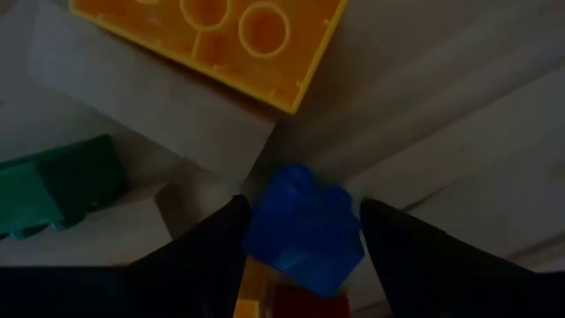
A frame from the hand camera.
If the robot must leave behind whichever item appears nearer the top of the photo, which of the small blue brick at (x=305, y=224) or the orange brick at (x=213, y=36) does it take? The small blue brick.
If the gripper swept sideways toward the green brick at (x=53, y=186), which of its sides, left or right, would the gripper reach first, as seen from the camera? Right.
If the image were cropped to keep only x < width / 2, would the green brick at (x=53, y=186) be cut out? No.
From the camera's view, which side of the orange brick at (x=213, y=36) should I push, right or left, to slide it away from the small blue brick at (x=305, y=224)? Right.
